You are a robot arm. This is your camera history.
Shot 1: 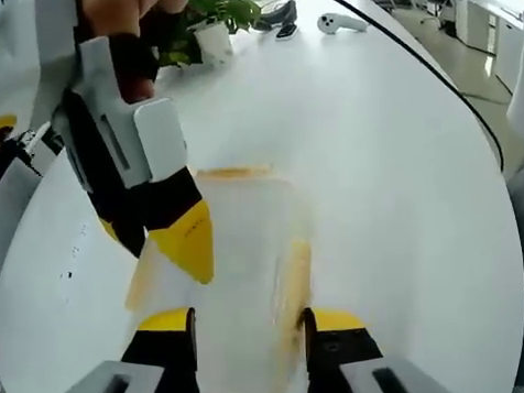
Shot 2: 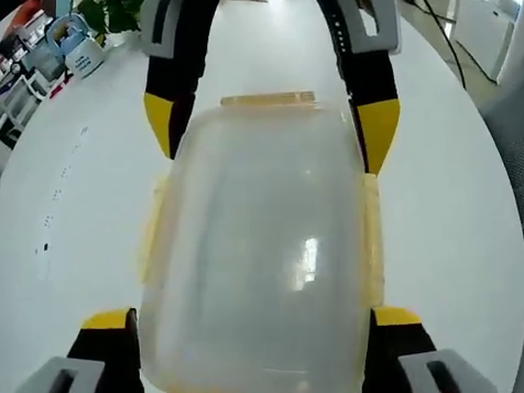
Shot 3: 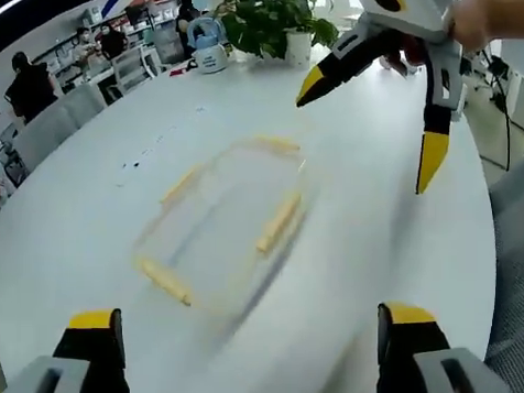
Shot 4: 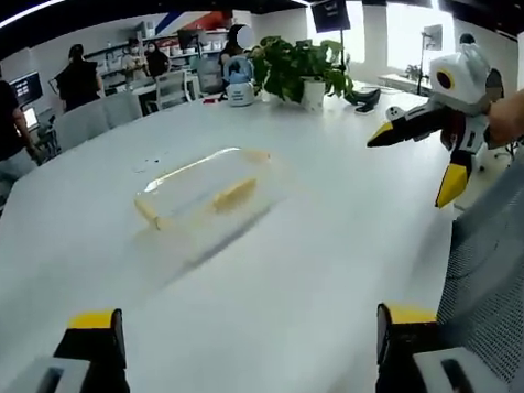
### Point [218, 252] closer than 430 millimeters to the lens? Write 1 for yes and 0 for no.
1

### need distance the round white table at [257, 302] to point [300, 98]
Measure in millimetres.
~723 millimeters

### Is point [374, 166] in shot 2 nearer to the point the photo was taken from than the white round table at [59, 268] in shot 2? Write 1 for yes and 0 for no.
1

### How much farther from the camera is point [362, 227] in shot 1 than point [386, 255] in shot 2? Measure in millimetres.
43 millimeters

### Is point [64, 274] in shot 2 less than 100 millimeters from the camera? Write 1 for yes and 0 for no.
0

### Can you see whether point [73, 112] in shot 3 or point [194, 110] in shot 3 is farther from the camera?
Point [73, 112] in shot 3

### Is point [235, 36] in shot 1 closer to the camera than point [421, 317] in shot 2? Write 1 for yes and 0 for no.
0

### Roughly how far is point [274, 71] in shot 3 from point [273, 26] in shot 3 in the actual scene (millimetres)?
~148 millimeters

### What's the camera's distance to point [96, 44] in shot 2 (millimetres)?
~420 millimeters

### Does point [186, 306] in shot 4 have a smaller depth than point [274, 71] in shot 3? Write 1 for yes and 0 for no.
1

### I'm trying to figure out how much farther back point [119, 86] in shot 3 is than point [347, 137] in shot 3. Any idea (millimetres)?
~1856 millimeters

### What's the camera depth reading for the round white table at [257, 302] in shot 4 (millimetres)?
~217 millimeters

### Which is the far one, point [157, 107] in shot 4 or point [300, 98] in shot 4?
Point [157, 107] in shot 4

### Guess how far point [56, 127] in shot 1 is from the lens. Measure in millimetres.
~100 millimeters

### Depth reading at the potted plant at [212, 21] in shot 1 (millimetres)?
~416 millimeters

